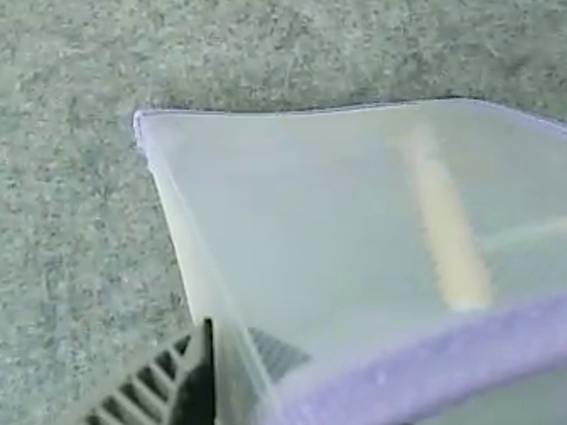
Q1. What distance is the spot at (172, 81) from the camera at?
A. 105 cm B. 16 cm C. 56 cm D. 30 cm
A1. D

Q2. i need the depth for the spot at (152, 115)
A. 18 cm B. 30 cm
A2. B

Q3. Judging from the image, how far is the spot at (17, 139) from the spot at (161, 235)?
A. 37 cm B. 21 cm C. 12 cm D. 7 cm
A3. D

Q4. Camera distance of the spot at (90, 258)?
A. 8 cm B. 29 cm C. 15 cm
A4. B

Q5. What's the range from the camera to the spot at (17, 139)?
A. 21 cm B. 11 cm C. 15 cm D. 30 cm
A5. D

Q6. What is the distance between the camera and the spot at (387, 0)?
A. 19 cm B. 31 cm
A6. B

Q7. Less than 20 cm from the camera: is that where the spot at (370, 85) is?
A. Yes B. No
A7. B

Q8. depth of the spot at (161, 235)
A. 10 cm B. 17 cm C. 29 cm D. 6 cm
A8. C

